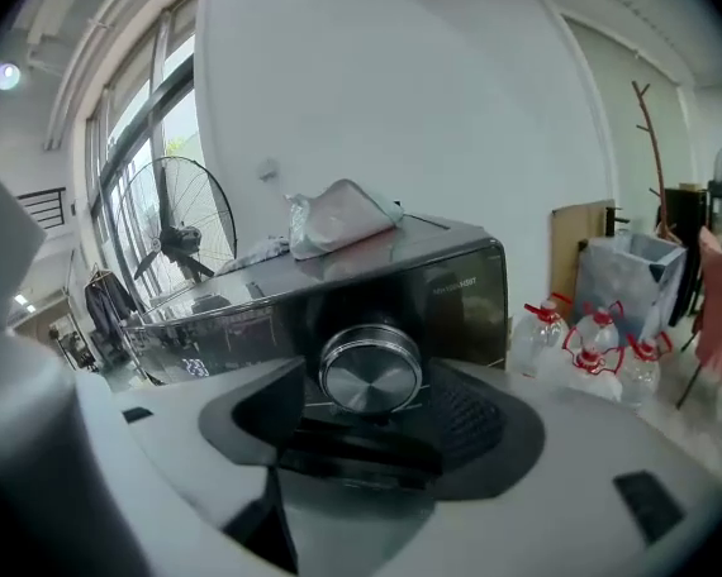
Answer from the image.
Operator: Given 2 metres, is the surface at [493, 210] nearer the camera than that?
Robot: yep
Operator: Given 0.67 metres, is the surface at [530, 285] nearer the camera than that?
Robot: nope
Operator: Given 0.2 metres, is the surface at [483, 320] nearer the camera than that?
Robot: yep
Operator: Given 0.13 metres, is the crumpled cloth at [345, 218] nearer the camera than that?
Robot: nope
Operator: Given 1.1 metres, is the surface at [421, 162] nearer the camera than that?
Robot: yep
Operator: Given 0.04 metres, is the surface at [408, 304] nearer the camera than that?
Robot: nope
